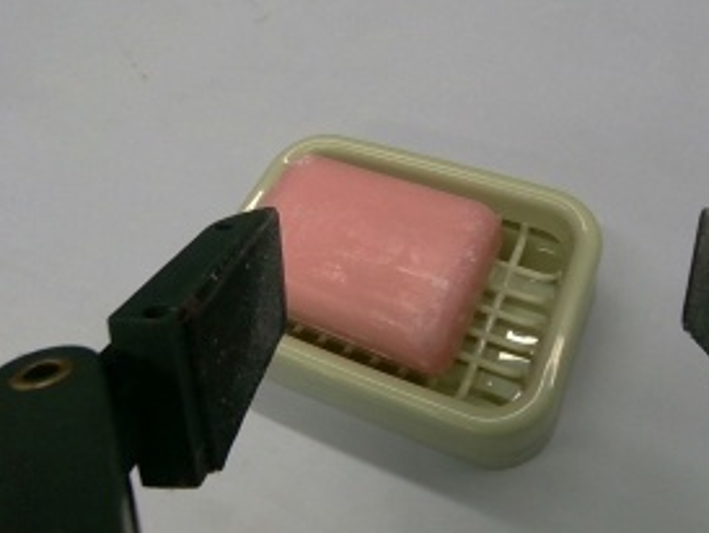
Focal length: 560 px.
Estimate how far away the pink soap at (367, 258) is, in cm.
17.3
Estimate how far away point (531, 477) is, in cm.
16.9
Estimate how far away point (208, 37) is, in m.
0.310
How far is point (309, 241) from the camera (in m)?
0.170
